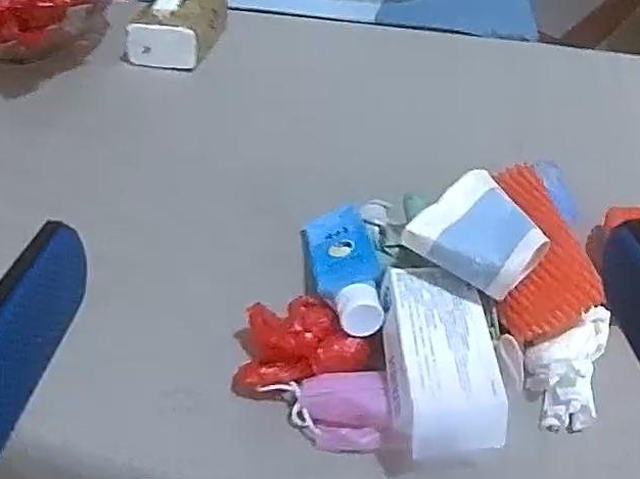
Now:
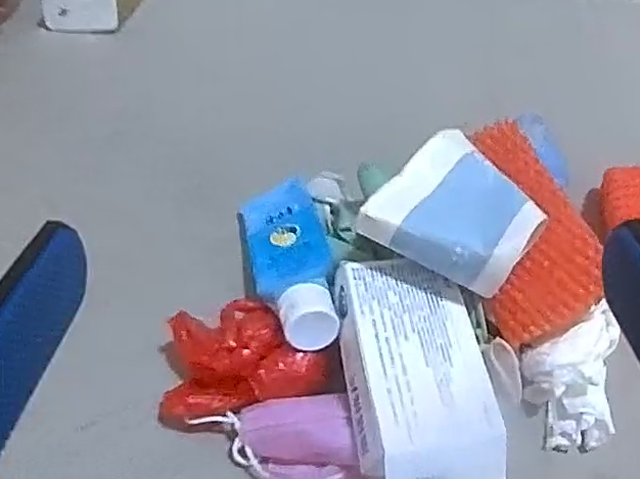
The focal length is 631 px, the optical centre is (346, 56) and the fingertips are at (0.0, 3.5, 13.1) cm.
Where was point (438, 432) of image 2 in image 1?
[455, 400]
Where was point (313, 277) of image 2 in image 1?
[364, 280]
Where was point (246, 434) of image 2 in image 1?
[304, 400]
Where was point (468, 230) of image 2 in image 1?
[487, 246]
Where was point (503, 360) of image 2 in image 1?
[510, 353]
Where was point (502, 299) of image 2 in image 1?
[511, 303]
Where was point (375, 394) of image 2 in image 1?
[409, 369]
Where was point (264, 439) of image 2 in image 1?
[318, 404]
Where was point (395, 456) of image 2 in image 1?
[420, 416]
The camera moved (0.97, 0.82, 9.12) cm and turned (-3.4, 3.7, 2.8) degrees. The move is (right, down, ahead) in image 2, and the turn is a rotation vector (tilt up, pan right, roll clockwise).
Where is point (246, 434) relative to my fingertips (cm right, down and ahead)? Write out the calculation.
Match in image 1: (304, 400)
Lens distortion: too large to triangulate
Depth ≈ 26.0 cm
Right of the camera ≈ -4.8 cm
Down from the camera ≈ 18.2 cm
Offset = (right, down, depth) − fingertips = (-4.8, 18.2, 26.0) − (0.0, 3.5, 13.1) = (-4.8, 14.7, 12.9) cm
Between the fingers? no
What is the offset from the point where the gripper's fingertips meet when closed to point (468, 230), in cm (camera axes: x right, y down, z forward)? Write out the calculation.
Match in image 1: (487, 246)
Lens distortion: too large to triangulate
Depth ≈ 27.8 cm
Right of the camera ≈ 5.6 cm
Down from the camera ≈ 8.0 cm
Offset = (right, down, depth) − fingertips = (5.6, 8.0, 27.8) − (0.0, 3.5, 13.1) = (5.6, 4.5, 14.7) cm
Between the fingers? no
